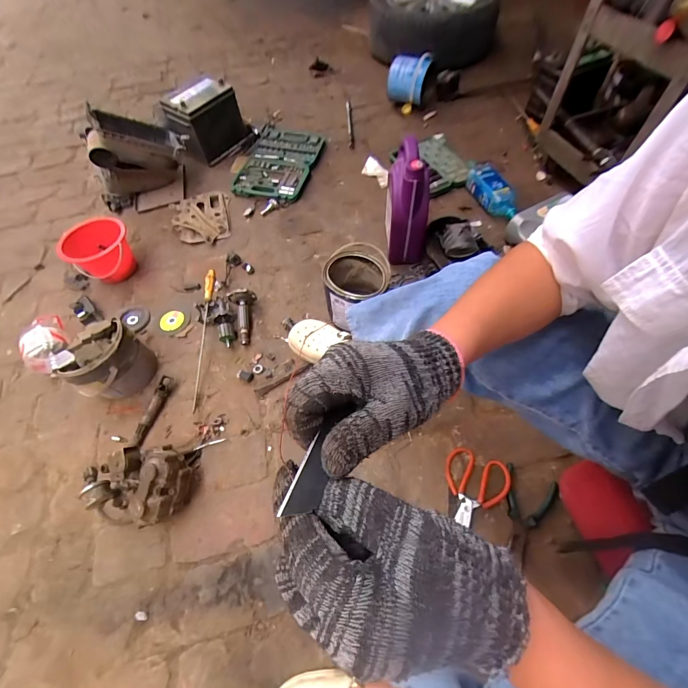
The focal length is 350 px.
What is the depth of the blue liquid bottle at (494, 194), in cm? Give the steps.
Edges: (471, 166), (512, 217)
Real size across the view ~ 20.7 cm
Size in the image = sqrt((512 - 471)**2 + (217 - 166)**2) = 65 px
Distance = focal length * real size / size in the image = 350 * 20.7 / 65 = 111.5 cm
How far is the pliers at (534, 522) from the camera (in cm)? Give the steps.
Edges: (509, 464), (523, 568)
Real size across the view ~ 20.3 cm
Size in the image = sqrt((523 - 509)**2 + (568 - 464)**2) = 105 px
Distance = focal length * real size / size in the image = 350 * 20.3 / 105 = 67.7 cm
